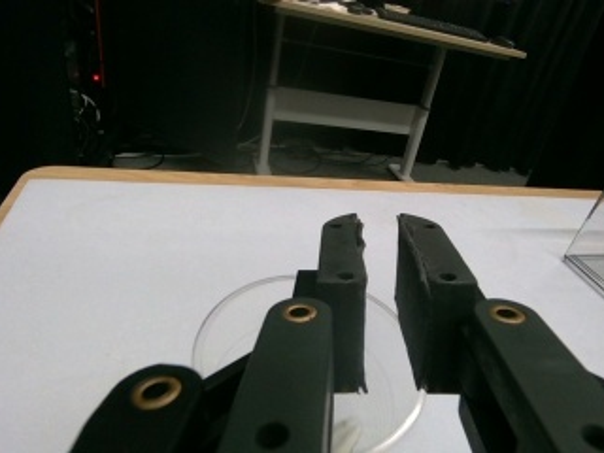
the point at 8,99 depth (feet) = 4
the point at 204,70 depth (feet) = 5
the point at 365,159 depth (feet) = 7
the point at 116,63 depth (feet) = 5
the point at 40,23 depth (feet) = 4
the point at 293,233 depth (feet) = 1
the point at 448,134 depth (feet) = 7
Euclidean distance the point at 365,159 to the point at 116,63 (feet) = 4
